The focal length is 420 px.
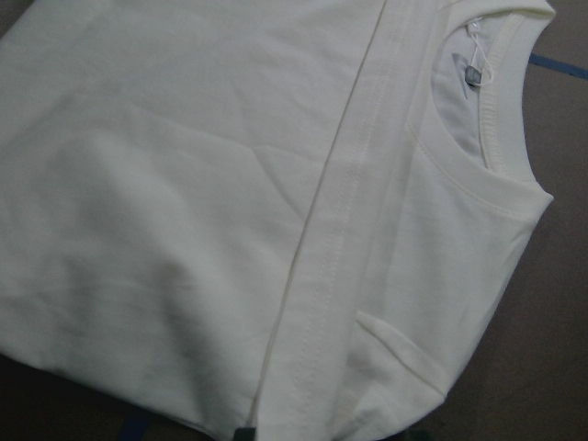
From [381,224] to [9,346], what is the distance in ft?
0.627

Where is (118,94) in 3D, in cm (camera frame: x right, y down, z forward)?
(-10.8, -7.7, 26.1)

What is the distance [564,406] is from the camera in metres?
0.199

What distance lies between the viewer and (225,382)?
0.628 ft

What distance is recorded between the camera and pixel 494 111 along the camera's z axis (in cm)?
27.5

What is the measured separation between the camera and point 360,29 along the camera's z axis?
0.974 feet

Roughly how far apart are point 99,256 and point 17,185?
0.216 feet

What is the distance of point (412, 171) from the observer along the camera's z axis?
250mm

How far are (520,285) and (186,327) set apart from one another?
6.83 inches

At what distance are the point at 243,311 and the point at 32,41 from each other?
0.740 feet

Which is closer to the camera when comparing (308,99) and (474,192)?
(474,192)

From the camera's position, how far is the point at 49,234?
0.219m

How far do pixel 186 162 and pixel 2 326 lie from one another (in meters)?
0.121

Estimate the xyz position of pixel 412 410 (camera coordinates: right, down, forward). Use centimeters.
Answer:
(5.3, 8.7, 19.2)

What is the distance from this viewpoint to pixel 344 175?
246 mm

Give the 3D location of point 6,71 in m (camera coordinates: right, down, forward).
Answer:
(-0.180, -0.092, 0.263)

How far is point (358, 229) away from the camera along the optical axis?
0.231m

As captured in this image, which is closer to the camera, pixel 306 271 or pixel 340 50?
pixel 306 271

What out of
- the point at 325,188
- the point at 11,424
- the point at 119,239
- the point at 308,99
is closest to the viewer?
the point at 11,424

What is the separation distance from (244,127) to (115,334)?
135 millimetres

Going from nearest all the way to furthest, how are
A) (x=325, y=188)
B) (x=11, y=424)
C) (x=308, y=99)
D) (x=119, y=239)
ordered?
(x=11, y=424) → (x=119, y=239) → (x=325, y=188) → (x=308, y=99)

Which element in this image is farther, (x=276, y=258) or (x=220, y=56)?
(x=220, y=56)

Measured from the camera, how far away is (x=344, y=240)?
22.8 centimetres
